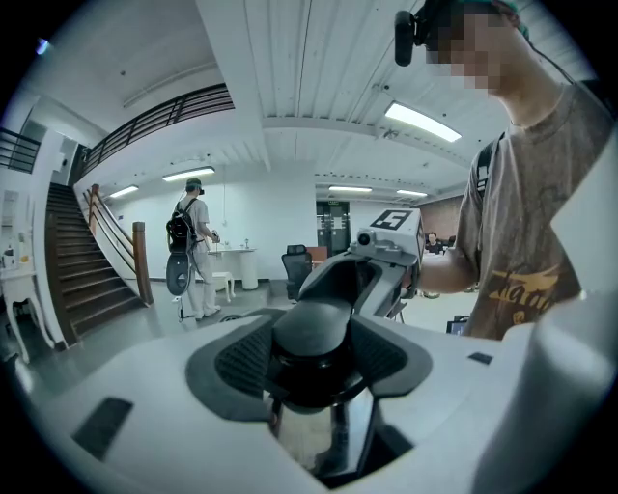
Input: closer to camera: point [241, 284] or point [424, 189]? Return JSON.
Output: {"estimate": "point [241, 284]"}
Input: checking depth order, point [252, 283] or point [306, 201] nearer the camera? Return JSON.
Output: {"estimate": "point [252, 283]"}
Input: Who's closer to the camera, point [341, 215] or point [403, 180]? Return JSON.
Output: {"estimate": "point [403, 180]"}
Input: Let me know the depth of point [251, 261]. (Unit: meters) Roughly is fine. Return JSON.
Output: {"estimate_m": 2.5}
